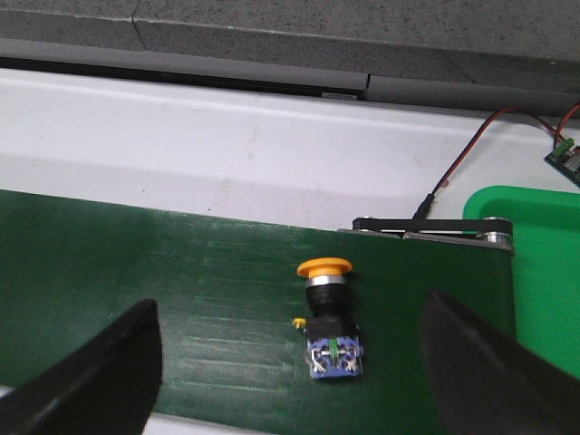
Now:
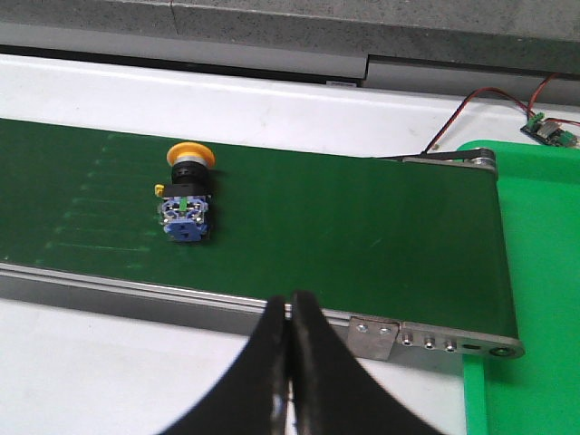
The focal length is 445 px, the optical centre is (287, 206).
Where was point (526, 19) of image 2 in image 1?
[561, 32]
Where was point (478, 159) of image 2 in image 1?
[493, 235]
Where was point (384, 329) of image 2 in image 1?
out of view
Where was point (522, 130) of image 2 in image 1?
[547, 159]
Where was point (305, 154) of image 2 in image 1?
[293, 229]
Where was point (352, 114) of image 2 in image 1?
[352, 139]
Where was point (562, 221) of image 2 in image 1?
out of view
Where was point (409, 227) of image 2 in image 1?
[410, 333]
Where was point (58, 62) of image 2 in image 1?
[16, 75]
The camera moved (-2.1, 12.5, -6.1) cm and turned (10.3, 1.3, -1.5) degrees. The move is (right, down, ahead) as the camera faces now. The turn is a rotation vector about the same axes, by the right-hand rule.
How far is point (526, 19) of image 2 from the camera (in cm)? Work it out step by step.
Match in image 1: (561, 32)
Lens distortion: small
With the camera's turn undone = (561, 32) rotated by (-10.3, -1.3, 1.5) degrees = (537, 127)
Disparity in y = 127 - 19 = 108 px
Pixels from centre = 127 - 206 = -79 px
Depth = (focal length × move down - pixels from centre × move ahead) / disparity = (445 × 12.5 - (-79) × (-6.1)) / 108 = (5562.5 - 481.9) / 108 = 5080.6 / 108 = 47.0 cm
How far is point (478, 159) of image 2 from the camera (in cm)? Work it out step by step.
Match in image 1: (493, 235)
Lens distortion: small
With the camera's turn undone = (493, 235) rotated by (-10.3, -1.3, 1.5) degrees = (485, 322)
Disparity in y = 322 - 159 = 163 px
Pixels from centre = 322 - 206 = 116 px
Depth = (focal length × move down - pixels from centre × move ahead) / disparity = (445 × 12.5 - 116 × (-6.1)) / 163 = (5562.5 - (-707.6)) / 163 = 6270.1 / 163 = 38.5 cm
